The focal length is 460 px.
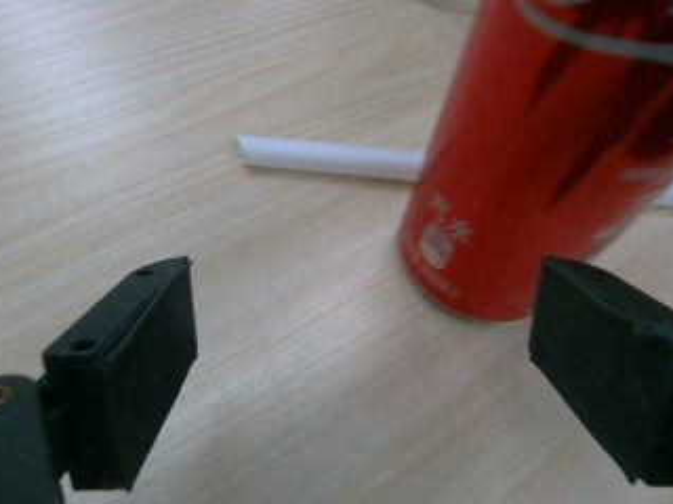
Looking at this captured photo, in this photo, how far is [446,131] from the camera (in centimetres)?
11.4

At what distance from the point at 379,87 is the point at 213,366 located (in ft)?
0.492

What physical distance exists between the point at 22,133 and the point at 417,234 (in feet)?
0.516

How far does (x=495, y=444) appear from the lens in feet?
0.418

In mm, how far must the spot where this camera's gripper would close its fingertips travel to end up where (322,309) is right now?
37

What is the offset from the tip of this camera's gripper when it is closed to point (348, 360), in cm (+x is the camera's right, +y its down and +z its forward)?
(-0.5, 2.6, 2.4)

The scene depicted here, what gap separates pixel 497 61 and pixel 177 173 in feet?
0.401

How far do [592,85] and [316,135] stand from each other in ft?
0.410

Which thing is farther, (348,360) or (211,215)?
(211,215)

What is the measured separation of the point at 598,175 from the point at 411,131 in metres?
0.114

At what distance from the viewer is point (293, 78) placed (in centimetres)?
21.1

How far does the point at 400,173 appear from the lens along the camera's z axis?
0.180 metres

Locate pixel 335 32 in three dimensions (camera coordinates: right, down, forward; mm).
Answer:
(-1, -115, 237)

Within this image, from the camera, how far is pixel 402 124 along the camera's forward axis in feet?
0.659

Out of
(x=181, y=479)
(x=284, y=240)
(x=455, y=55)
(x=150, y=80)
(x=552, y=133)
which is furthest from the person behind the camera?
(x=455, y=55)

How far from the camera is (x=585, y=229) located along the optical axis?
0.352ft

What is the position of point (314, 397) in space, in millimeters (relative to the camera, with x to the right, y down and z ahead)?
(-6, 42, 129)

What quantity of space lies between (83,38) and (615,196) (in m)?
0.231

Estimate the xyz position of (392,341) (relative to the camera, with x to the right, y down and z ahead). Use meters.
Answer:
(0.017, 0.028, 0.142)

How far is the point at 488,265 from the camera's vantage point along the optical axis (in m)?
0.124

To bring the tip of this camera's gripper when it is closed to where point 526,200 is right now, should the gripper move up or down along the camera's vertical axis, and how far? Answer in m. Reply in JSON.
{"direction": "up", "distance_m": 0.018}

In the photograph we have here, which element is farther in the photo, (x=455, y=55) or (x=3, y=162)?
(x=455, y=55)

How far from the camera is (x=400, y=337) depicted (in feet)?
0.469

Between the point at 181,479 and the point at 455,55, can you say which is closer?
the point at 181,479

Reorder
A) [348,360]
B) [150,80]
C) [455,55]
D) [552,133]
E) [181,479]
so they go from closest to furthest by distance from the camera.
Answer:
[552,133] → [181,479] → [348,360] → [150,80] → [455,55]

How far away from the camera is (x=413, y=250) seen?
0.475 feet

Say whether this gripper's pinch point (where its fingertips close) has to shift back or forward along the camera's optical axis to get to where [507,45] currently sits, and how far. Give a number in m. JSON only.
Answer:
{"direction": "back", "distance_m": 0.024}
